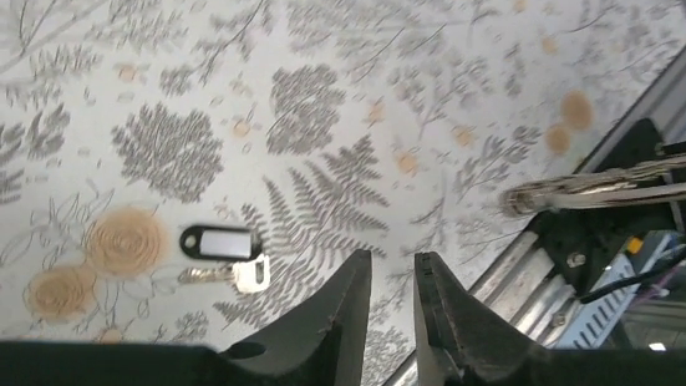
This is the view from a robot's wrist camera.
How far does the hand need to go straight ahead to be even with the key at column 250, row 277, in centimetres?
7.8 centimetres or so.
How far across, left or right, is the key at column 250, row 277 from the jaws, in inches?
3.6 inches left.
